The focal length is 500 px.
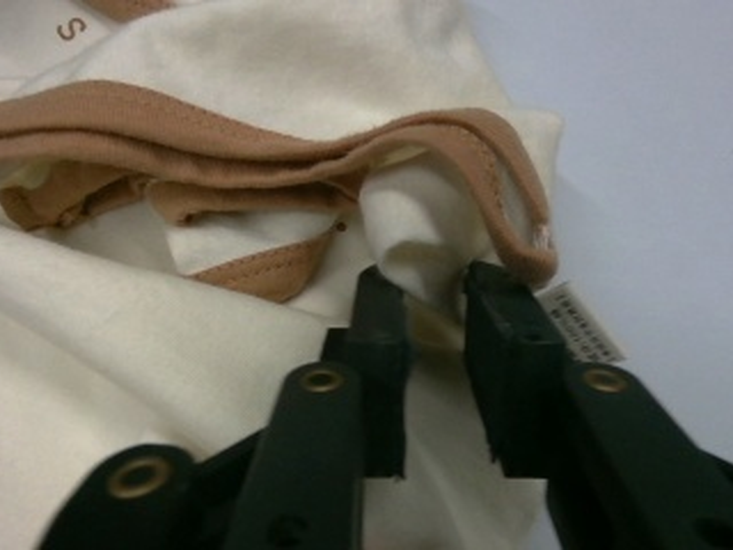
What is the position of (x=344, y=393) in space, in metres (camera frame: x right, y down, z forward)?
(-0.003, 0.016, 0.067)

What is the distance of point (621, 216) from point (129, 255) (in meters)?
0.127

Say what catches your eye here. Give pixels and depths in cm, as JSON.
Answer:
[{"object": "small white label", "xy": [587, 321], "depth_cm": 12.1}, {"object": "tan binding", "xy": [253, 143], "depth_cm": 9.5}]

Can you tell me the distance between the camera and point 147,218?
117 mm

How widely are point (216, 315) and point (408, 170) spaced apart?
0.148 ft

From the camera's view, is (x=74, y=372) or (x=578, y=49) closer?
(x=74, y=372)

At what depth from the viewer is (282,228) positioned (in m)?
0.104

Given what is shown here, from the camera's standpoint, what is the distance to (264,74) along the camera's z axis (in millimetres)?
100

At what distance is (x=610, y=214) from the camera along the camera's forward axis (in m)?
0.133

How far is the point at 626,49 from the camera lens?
159mm

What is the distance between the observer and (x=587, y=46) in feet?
0.519

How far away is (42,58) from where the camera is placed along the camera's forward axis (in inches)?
5.79

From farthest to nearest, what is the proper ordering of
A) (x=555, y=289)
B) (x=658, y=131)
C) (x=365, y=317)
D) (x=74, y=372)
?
(x=658, y=131) > (x=555, y=289) > (x=74, y=372) > (x=365, y=317)

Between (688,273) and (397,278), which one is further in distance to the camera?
(688,273)

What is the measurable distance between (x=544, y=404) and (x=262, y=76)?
0.080 metres

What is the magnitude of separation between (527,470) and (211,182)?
0.075m

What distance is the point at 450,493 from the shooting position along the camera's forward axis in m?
0.091

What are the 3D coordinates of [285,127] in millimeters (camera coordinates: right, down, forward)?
(-16, -30, 101)
